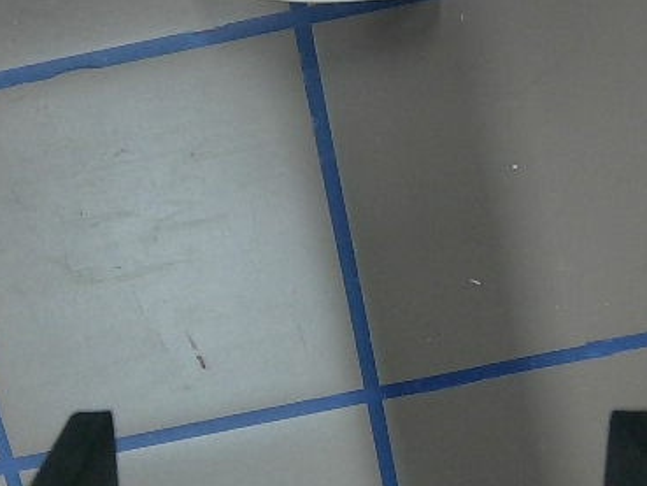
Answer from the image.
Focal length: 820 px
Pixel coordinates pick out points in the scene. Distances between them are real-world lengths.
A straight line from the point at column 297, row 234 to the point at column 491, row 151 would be 125 mm long.
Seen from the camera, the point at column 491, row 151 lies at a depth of 485 mm.
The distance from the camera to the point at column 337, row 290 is 503 mm.
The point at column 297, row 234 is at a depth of 492 mm.
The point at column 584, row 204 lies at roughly 496 mm from the camera.
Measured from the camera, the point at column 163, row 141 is 473 mm away.
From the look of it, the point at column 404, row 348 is 515 mm from the camera.
